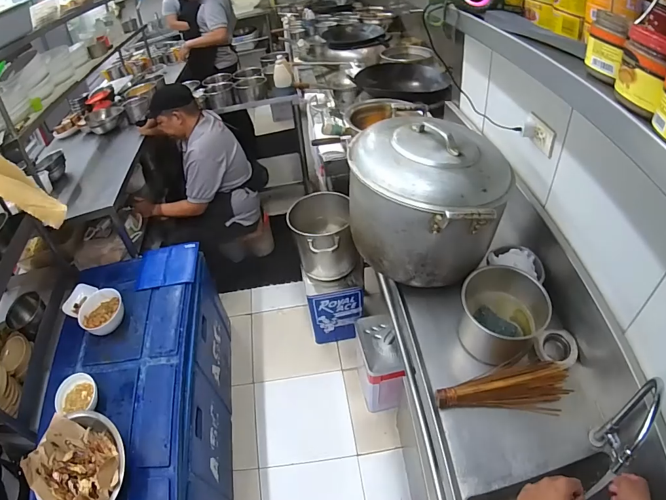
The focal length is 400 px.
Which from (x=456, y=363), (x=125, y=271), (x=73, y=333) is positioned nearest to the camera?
(x=456, y=363)

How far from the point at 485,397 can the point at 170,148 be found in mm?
2026

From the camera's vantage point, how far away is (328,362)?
165.3 centimetres

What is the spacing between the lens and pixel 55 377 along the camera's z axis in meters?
1.11

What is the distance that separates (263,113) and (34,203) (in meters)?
2.44

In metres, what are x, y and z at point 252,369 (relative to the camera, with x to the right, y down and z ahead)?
(-0.346, 0.503, 1.642)

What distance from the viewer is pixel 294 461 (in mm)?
1342

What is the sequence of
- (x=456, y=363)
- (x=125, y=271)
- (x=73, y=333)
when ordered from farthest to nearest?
(x=125, y=271) → (x=73, y=333) → (x=456, y=363)

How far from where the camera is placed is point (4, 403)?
878 millimetres

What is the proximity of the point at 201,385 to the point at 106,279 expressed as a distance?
0.61 meters

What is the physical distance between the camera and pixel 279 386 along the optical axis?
5.204 feet

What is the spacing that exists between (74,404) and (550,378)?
128.4 cm

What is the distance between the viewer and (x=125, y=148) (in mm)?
1659

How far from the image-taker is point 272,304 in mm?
1904

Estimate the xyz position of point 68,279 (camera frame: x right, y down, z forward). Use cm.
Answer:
(-109.7, 8.7, 141.3)

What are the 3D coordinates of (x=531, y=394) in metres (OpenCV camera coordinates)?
(0.389, 0.268, 0.677)

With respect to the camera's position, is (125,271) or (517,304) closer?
(517,304)

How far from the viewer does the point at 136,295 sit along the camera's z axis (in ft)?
4.31

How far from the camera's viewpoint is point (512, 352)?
0.74 m

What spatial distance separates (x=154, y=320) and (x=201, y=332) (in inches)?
6.68

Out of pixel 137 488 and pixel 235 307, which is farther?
pixel 235 307

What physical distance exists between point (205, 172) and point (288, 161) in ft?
3.00

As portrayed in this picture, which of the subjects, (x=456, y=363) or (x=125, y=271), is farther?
(x=125, y=271)
